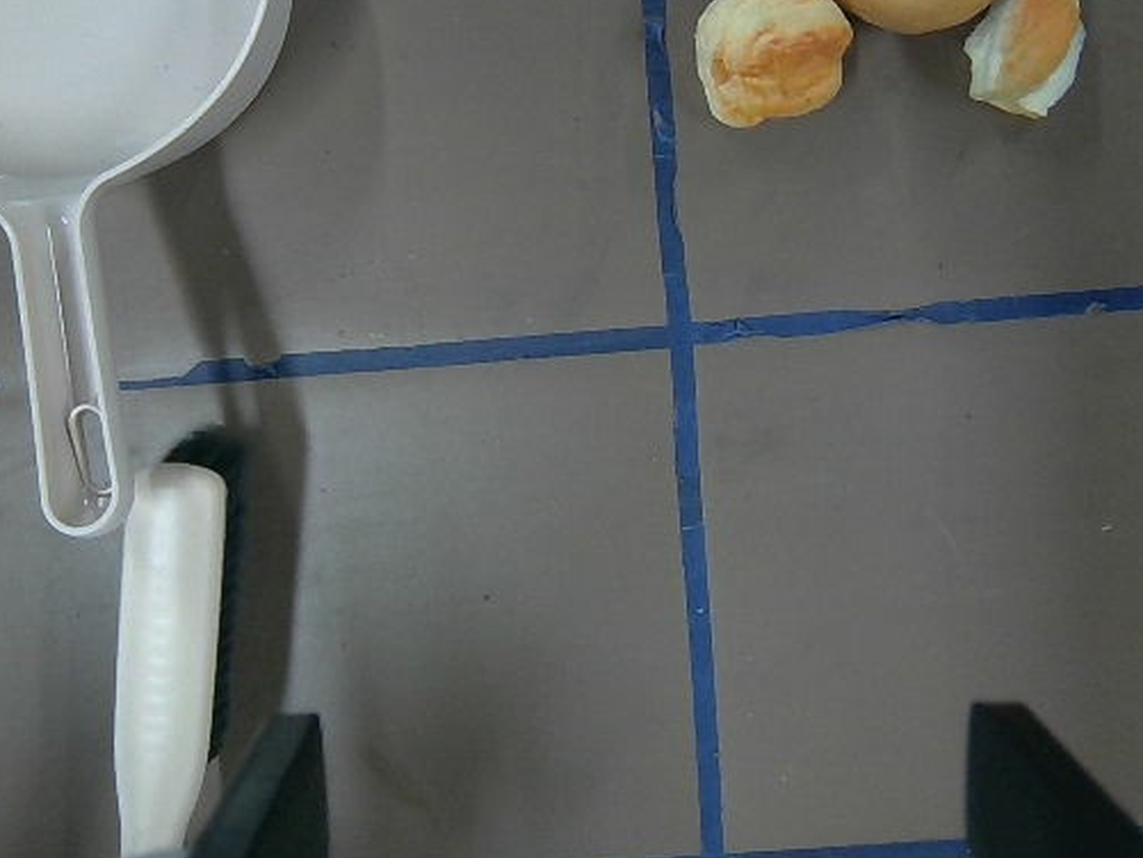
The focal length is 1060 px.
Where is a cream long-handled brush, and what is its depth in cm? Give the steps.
Pixel: (181, 532)
Edge pixels: (159, 850), (188, 436)
Size in pixels = √((188 − 159)² + (850 − 436)²) = 415 px
Actual size ≈ 17.0 cm
Depth = focal length × actual size ÷ size in pixels = 1060 × 17.0 ÷ 415 = 43.4 cm
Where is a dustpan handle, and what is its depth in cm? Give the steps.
Pixel: (85, 489)
Edge pixels: (29, 374), (108, 362)
Size in pixels = √((108 − 29)² + (374 − 362)²) = 80 px
Actual size ≈ 2.8 cm
Depth = focal length × actual size ÷ size in pixels = 1060 × 2.8 ÷ 80 = 37.1 cm
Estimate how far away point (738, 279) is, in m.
0.456
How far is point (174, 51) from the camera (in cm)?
45.6
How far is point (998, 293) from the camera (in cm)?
45.3
